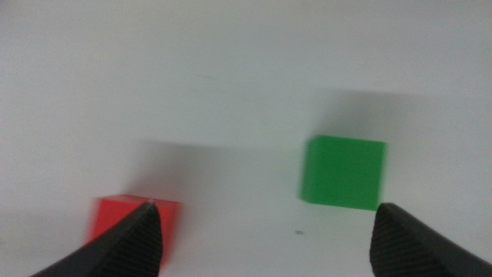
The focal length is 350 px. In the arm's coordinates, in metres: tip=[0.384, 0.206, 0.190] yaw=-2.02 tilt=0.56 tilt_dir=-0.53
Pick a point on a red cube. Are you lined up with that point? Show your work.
Red cube: at (115, 206)
Going straight down, the gripper lands at: (242, 221)
Error right in the image ≈ -0.088 m
Error up in the image ≈ 0.011 m
Image right, in the arm's axes = (cos(yaw), sin(yaw)) = (cos(-2.02), sin(-2.02)) = (-0.434, -0.901)
Image up, in the arm's axes = (-sin(yaw), cos(yaw)) = (0.901, -0.434)
Move = error right * image right + error up * image up = -0.088 * (-0.434, -0.901) + 0.011 * (0.901, -0.434) = (0.048, 0.075) m
Goal = tip + move = (0.384, 0.206) + (0.048, 0.075) = (0.432, 0.281) m
Distance to move = sqrt(0.048^2 + 0.075^2) = 0.089 m
Lined up (within 0.02 m)? 0.089 >= 0.02, so no
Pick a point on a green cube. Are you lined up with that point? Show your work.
Green cube: at (342, 178)
Going straight down, the gripper lands at: (242, 221)
Error right in the image ≈ 0.068 m
Error up in the image ≈ 0.032 m
Image right, in the arm's axes = (cos(yaw), sin(yaw)) = (cos(-2.02), sin(-2.02)) = (-0.434, -0.901)
Image up, in the arm's axes = (-sin(yaw), cos(yaw)) = (0.901, -0.434)
Move = error right * image right + error up * image up = 0.068 * (-0.434, -0.901) + 0.032 * (0.901, -0.434) = (-0.001, -0.075) m
Goal = tip + move = (0.384, 0.206) + (-0.001, -0.075) = (0.383, 0.131) m
Distance to move = sqrt((-0.001)^2 + (-0.075)^2) = 0.075 m
Lined up (within 0.02 m)? 0.075 >= 0.02, so no
